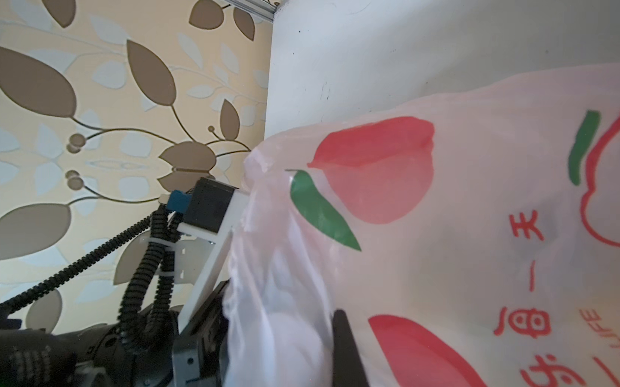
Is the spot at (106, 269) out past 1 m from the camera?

no

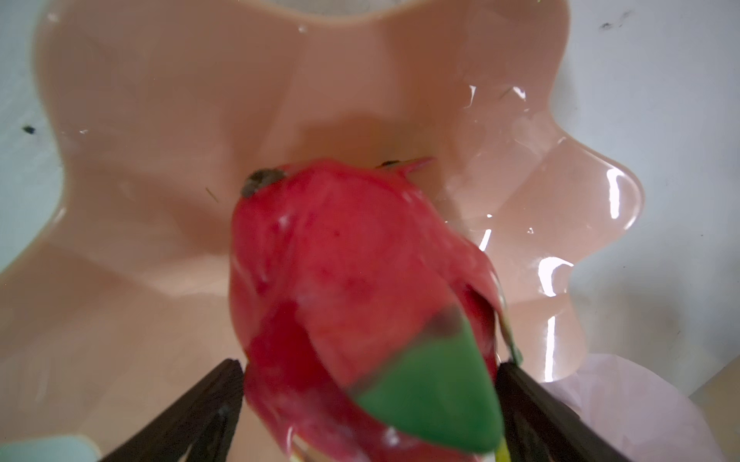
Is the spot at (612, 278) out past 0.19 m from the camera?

yes

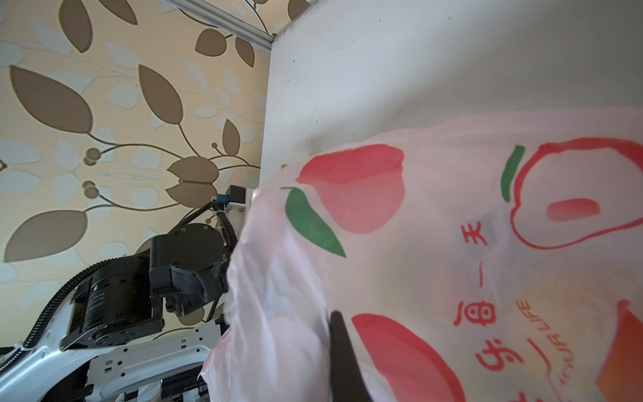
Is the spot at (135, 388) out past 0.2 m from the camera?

yes

